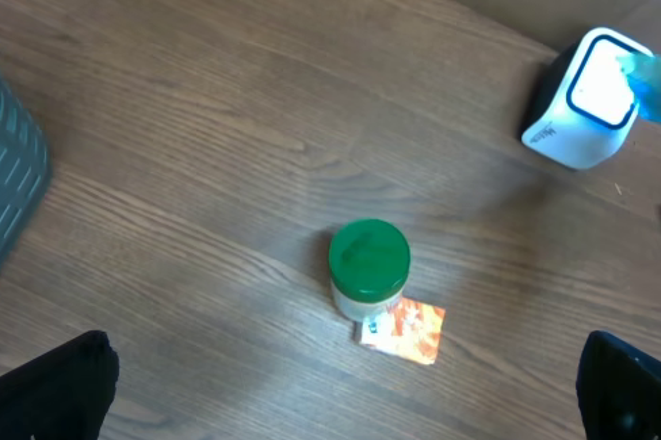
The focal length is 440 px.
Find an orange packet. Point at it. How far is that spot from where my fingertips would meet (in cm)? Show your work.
Where the fingertips would meet: at (323, 356), depth: about 9.5 cm
Orange packet: at (400, 333), depth: about 40.4 cm
Forward = object depth - fingertip depth = 40.4 - 9.5 = 30.9 cm
Right of the fingertips: about 6.7 cm
Down from the fingertips: about 8.8 cm
Distance = sqrt(forward^2 + right^2 + down^2) = sqrt(30.9^2 + 6.7^2 + 8.8^2) = 32.8 cm
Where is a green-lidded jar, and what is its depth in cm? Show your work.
Position in the image: (370, 249)
Edge pixels: (369, 220), (369, 316)
Size in the image = 316 - 220 = 96 px
True size: about 8.2 cm
Distance = focal length * true size / size in the image = 440 * 8.2 / 96 = 37.6 cm
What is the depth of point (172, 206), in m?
0.422
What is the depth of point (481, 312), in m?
0.450
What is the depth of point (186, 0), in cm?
47.6
